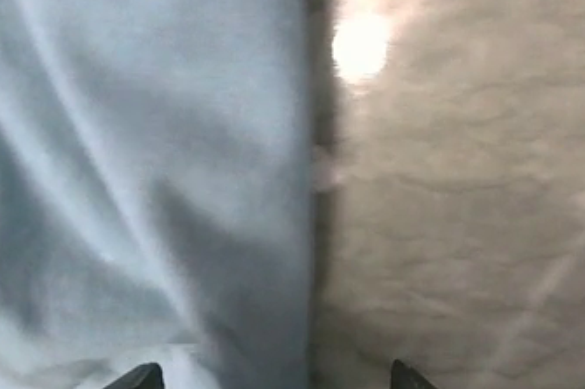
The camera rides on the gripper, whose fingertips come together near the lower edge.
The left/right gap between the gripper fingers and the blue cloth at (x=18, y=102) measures 5.6 centimetres left.
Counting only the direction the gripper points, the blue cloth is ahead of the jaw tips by 4.6 centimetres.
